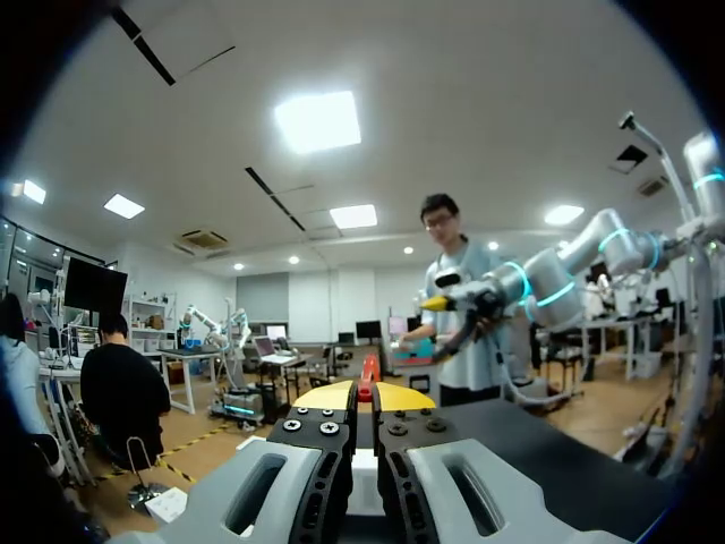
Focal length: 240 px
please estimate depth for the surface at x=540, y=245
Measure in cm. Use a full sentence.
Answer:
Along the camera's viewing axis, the surface at x=540, y=245 is 434.4 cm out.
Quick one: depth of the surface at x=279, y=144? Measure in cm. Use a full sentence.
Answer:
The surface at x=279, y=144 has a depth from the camera of 176.9 cm.
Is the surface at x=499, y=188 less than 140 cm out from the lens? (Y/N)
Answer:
N.
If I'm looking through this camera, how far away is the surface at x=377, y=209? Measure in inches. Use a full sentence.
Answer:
The surface at x=377, y=209 lies at roughly 124.5 in from the camera.
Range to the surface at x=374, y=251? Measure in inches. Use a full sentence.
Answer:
The surface at x=374, y=251 lies at roughly 178.1 in from the camera.
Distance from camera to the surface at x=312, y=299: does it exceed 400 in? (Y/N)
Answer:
N.
